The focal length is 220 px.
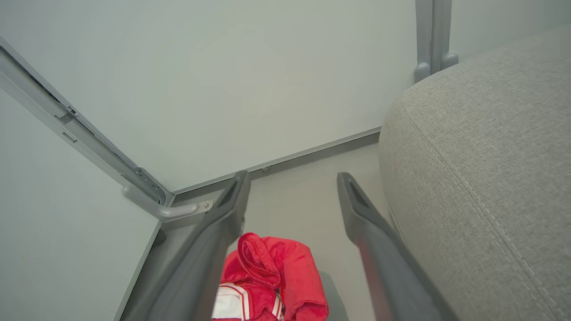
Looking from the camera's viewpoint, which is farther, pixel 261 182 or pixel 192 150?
pixel 261 182

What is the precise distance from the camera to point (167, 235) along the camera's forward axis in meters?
0.81

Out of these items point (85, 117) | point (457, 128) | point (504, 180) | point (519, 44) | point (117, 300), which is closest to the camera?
point (504, 180)

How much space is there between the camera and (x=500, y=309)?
15.4 centimetres

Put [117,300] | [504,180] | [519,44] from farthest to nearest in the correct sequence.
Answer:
[117,300] > [519,44] > [504,180]

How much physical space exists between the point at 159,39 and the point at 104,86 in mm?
227

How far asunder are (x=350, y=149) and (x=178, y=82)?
568 mm

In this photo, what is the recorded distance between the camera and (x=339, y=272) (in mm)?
497

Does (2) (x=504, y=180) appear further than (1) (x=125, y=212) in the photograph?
No

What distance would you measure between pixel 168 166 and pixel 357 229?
2.695ft

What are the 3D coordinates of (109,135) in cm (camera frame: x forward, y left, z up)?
(68.3, 56.2, 7.9)

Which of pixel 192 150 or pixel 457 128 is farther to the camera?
pixel 192 150

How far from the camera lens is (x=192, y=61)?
545 millimetres

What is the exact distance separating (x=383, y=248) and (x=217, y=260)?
2.14 inches

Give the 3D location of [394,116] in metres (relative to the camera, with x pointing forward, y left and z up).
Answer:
(0.341, -0.171, 0.069)

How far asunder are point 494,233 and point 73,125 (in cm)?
88.8

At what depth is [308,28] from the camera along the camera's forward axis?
50.2cm

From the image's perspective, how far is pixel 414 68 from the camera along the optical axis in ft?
1.84

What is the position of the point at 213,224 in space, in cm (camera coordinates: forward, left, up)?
(7.9, 2.6, -2.3)

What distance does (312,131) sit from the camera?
683mm

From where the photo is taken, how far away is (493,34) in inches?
19.66

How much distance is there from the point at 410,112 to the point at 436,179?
0.12 m

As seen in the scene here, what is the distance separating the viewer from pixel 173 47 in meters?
0.52
